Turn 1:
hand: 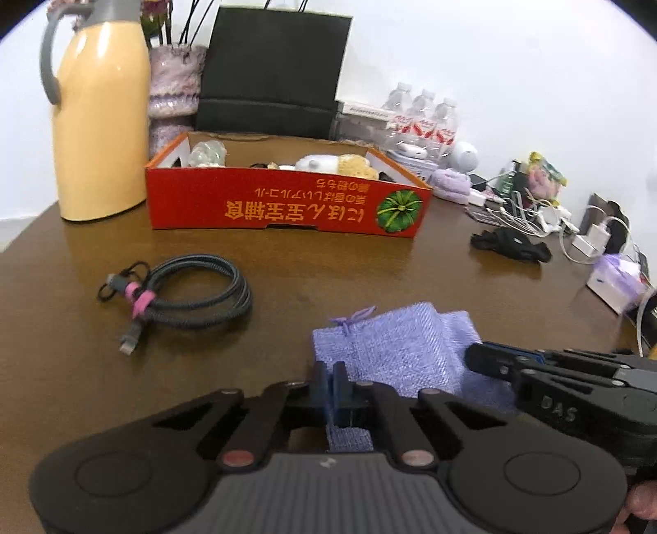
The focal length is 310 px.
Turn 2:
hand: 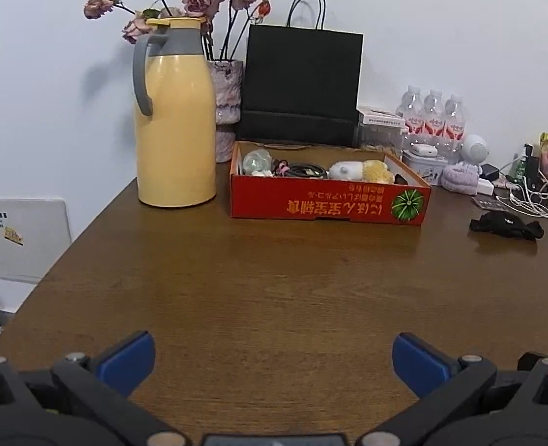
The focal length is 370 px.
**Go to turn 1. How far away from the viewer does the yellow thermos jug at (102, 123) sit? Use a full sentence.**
Looking through the camera, the yellow thermos jug at (102, 123) is about 0.223 m away.

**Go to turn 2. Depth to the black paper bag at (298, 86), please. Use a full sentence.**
The black paper bag at (298, 86) sits 0.745 m from the camera.

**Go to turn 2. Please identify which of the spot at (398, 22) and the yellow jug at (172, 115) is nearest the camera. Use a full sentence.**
In the depth comparison of the spot at (398, 22) and the yellow jug at (172, 115), the closer one is the yellow jug at (172, 115).

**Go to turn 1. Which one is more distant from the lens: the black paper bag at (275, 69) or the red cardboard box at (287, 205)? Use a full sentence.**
Out of the black paper bag at (275, 69) and the red cardboard box at (287, 205), the one further from the camera is the black paper bag.

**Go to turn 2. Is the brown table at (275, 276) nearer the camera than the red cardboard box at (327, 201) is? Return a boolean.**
true

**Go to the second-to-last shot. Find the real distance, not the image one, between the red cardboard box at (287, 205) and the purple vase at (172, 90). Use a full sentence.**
The distance separating the red cardboard box at (287, 205) and the purple vase at (172, 90) is roughly 0.363 m.

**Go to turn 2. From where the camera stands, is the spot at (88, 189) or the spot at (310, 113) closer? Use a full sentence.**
Of the spot at (88, 189) and the spot at (310, 113), nearest the camera position is the spot at (310, 113).

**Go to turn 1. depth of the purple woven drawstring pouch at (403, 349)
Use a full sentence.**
The depth of the purple woven drawstring pouch at (403, 349) is 0.175 m.

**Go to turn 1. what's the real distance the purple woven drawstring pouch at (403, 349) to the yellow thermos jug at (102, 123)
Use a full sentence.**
Between the purple woven drawstring pouch at (403, 349) and the yellow thermos jug at (102, 123), the distance is 0.368 m.

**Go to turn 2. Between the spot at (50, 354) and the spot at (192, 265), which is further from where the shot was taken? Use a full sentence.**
When the spot at (192, 265) and the spot at (50, 354) are compared by camera distance, the farther is the spot at (192, 265).

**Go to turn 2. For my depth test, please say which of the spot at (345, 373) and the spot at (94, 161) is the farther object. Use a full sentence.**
Of the spot at (345, 373) and the spot at (94, 161), the one farther from the camera is the spot at (94, 161).

